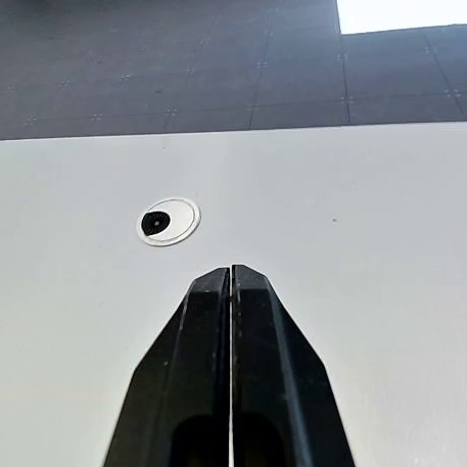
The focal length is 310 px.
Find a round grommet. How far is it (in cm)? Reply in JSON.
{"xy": [168, 221], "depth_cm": 29.1}
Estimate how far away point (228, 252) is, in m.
0.258
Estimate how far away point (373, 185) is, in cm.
27.7
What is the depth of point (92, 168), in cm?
36.2
